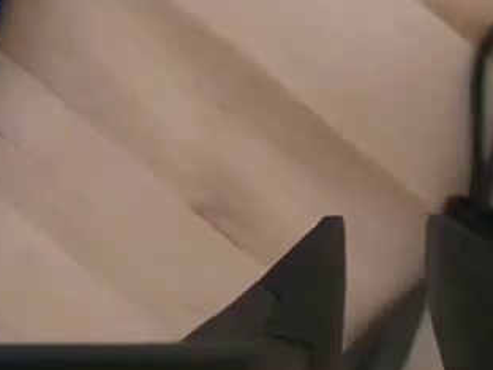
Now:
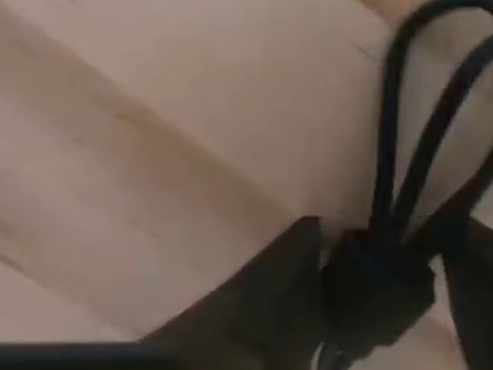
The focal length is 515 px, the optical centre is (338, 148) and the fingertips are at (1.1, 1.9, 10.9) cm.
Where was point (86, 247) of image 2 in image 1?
[281, 227]
